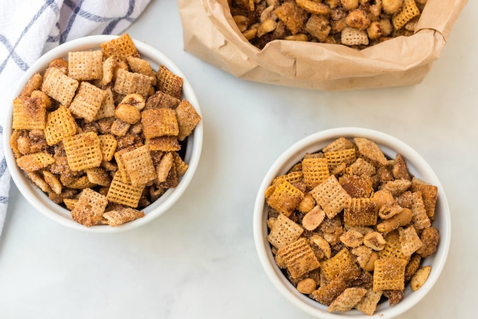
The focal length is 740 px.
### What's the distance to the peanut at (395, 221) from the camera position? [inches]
It's roughly 16.7 inches from the lens.

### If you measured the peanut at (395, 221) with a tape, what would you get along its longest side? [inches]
My estimate is 0.8 inches.

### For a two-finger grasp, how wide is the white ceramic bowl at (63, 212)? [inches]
The white ceramic bowl at (63, 212): about 4.7 inches.

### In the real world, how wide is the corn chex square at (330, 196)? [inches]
Probably around 0.8 inches.

